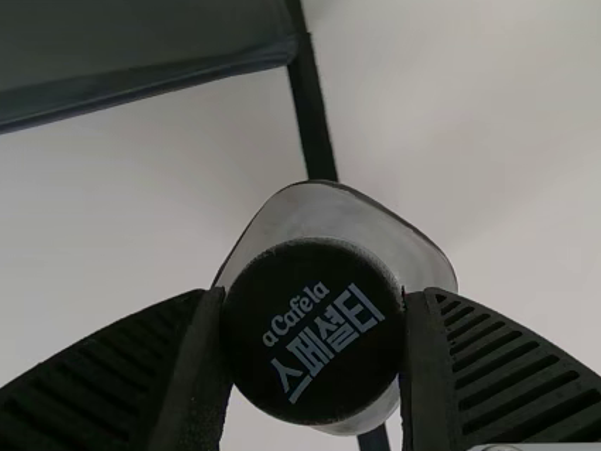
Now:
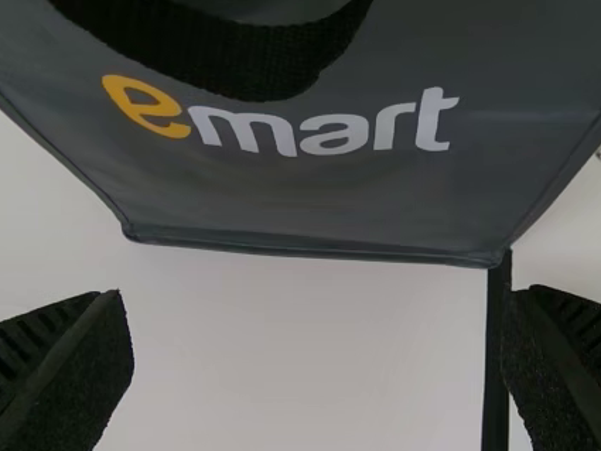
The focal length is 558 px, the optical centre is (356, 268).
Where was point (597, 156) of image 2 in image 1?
out of view
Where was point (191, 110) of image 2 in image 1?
out of view
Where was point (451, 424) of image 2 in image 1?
hidden
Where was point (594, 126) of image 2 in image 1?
out of view
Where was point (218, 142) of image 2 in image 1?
out of view
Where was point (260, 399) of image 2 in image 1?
[62, 295]
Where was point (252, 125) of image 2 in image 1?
out of view
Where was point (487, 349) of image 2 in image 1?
[305, 162]
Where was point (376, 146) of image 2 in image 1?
out of view
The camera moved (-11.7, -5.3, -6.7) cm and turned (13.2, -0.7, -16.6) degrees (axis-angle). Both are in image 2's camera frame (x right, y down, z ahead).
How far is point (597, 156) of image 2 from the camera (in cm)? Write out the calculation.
Match in image 1: out of view, so can't triangulate
Estimated depth: about 47.0 cm
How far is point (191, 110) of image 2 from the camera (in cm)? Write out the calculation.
Match in image 1: out of view, so can't triangulate
Estimated depth: about 23.1 cm
